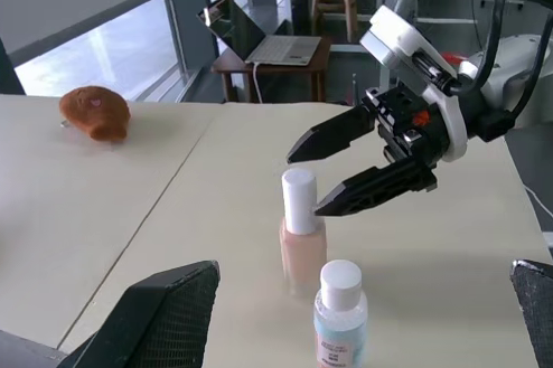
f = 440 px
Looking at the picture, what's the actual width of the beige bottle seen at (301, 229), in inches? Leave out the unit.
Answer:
1.3
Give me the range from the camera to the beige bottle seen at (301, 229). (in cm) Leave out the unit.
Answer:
31.8
